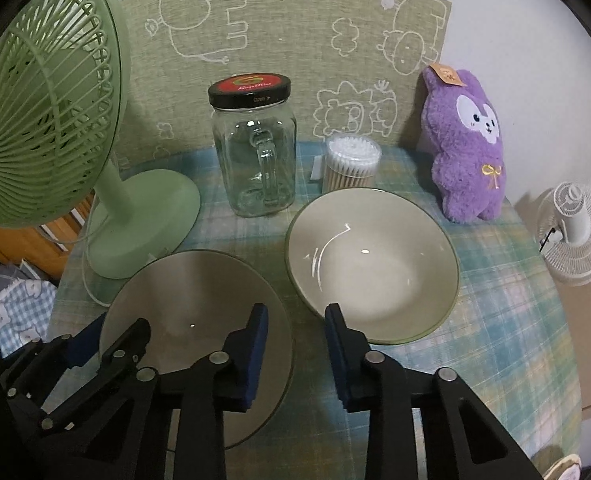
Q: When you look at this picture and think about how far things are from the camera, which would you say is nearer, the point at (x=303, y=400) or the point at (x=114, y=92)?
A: I'd say the point at (x=114, y=92).
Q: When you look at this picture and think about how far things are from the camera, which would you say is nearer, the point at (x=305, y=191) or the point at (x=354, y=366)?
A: I'd say the point at (x=354, y=366).
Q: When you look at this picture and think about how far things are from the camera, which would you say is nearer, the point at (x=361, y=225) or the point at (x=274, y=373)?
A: I'd say the point at (x=274, y=373).
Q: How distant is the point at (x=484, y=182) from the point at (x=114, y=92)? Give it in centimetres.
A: Straight line: 35.9 cm.
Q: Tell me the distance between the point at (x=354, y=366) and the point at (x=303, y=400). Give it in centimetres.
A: Roughly 11.4 cm.
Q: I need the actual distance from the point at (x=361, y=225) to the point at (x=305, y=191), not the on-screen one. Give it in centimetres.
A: ~11.3 cm
